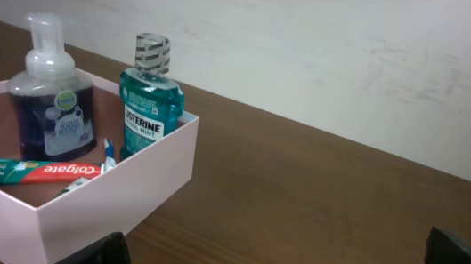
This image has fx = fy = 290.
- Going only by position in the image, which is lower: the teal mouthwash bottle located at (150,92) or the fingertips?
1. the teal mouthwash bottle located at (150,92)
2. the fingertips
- 2
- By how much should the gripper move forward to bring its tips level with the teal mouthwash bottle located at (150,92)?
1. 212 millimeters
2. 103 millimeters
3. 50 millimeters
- 1
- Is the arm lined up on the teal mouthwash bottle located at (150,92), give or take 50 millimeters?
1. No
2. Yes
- 1
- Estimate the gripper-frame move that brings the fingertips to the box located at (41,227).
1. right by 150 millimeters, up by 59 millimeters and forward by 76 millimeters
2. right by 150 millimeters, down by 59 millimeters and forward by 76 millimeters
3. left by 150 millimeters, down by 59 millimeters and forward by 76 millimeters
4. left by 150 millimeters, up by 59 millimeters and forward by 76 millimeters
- 3
